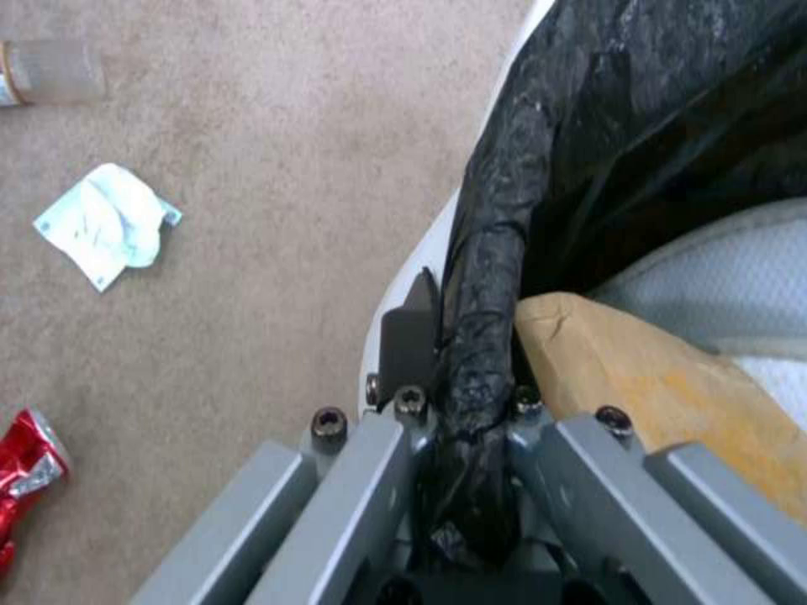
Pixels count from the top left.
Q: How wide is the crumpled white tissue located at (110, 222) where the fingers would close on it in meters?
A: 0.110 m
